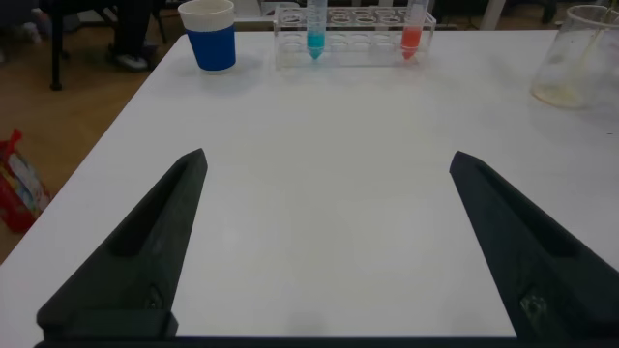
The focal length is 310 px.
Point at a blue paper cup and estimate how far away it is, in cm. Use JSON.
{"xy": [207, 14], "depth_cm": 41.1}
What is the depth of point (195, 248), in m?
0.260
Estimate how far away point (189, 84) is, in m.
0.461
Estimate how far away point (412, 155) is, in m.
0.343
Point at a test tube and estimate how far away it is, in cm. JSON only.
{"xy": [411, 27], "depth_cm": 45.9}
